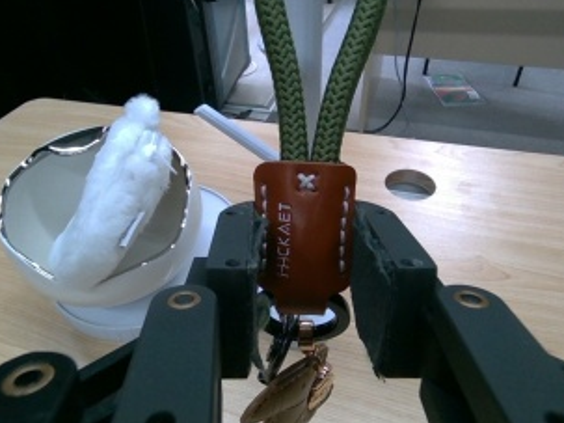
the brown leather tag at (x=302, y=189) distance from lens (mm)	81
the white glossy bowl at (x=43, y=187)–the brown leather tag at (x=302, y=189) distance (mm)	290
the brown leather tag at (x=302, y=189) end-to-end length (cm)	3.2
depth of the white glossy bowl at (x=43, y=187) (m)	0.308
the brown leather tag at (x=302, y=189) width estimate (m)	0.018
